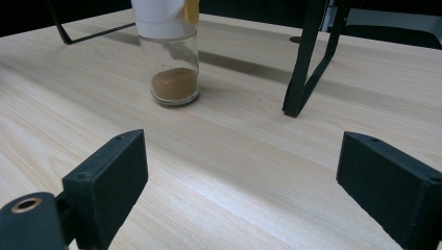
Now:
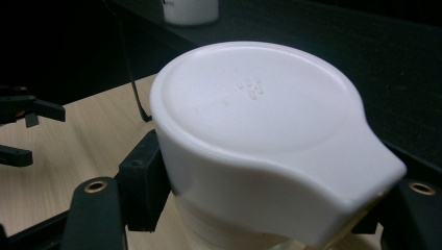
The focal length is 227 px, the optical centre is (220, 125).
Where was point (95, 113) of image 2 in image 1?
[4, 46]
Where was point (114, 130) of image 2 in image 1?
[35, 53]
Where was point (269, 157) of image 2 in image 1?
out of view
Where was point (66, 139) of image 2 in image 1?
out of view
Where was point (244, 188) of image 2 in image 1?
out of view
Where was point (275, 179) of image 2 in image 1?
out of view
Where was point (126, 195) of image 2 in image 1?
on the gripper
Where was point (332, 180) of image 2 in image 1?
out of view
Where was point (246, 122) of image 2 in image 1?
out of view
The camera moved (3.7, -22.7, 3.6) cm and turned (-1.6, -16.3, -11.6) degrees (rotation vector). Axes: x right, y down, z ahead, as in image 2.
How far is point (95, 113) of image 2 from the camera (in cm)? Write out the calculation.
In image 1: (4, 46)
Lens distortion: small
Corrected for the turn = (4, 46) rotated by (1.6, 16.3, 11.6) degrees = (117, 25)
Parallax in y = 25 - 113 = -88 px
Pixels from centre = 25 - 125 = -100 px
Depth = (focal length * move down - pixels from centre * move ahead) / parallax = (227 * (-22.7) - (-100) * 3.6) / (-88) = (-5152.9 - (-360)) / (-88) = -4792.9 / (-88) = 54.5 cm
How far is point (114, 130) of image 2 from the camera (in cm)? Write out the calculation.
In image 1: (35, 53)
Lens distortion: small
Corrected for the turn = (35, 53) rotated by (1.6, 16.3, 11.6) degrees = (138, 33)
Parallax in y = 33 - 130 = -97 px
Pixels from centre = 33 - 125 = -92 px
Depth = (focal length * move down - pixels from centre * move ahead) / parallax = (227 * (-22.7) - (-92) * 3.6) / (-97) = (-5152.9 - (-331.2)) / (-97) = -4821.7 / (-97) = 49.7 cm
